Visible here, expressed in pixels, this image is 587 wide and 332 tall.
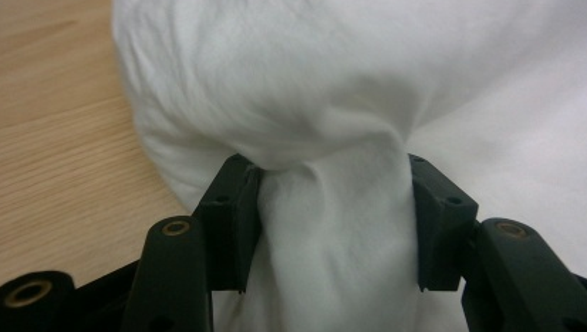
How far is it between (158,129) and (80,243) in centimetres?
5.0

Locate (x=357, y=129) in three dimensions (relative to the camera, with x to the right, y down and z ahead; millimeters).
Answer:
(24, -13, 114)

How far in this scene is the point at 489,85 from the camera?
13.4 cm

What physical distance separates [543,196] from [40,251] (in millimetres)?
188

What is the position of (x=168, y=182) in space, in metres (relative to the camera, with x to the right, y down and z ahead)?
(-0.045, 0.006, 0.111)

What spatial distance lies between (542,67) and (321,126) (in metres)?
0.12

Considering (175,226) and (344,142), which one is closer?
(175,226)

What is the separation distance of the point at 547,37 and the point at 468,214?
0.447 ft

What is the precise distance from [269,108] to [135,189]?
0.06 meters

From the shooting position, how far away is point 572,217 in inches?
4.34

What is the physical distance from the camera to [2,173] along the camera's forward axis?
0.13 m

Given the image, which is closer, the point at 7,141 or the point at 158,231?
the point at 158,231

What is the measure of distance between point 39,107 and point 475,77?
0.649ft

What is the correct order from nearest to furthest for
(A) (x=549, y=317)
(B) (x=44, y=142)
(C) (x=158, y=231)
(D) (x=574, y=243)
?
1. (A) (x=549, y=317)
2. (C) (x=158, y=231)
3. (D) (x=574, y=243)
4. (B) (x=44, y=142)

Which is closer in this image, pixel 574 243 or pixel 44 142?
pixel 574 243

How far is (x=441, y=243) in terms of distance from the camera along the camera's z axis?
75 mm

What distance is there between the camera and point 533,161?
0.12m

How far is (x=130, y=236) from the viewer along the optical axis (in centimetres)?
11.2

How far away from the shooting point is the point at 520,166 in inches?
4.79

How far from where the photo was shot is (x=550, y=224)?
0.361 ft

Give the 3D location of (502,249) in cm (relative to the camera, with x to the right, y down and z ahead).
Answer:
(4.3, 1.7, 6.2)

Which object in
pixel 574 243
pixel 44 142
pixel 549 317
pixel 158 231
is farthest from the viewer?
pixel 44 142

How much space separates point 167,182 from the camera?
0.11 meters
